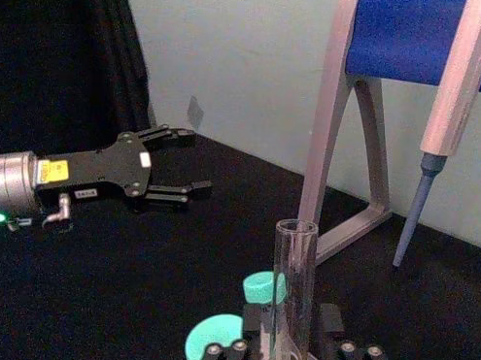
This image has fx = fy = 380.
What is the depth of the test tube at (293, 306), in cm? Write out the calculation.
Real span ~ 1.5 cm
Endpoints: (272, 305), (311, 308)
Span in the image = sqrt((311 - 272)**2 + (308 - 305)**2) = 39 px
Depth = focal length * real span / span in the image = 380 * 1.5 / 39 = 14.6 cm
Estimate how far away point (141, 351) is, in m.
0.331
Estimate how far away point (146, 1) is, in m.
0.803
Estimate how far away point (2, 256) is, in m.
0.471
